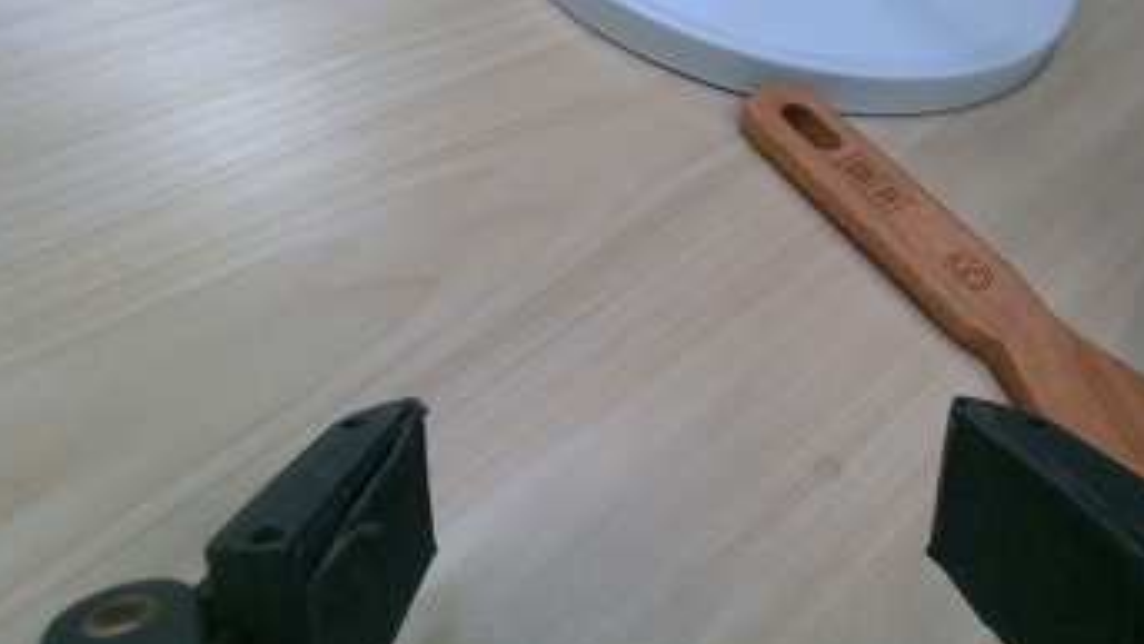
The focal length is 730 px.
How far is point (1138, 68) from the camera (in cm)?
25.0
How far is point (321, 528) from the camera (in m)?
0.07
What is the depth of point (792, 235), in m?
0.18
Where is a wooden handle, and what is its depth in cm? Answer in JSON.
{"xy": [925, 248], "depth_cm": 17.6}
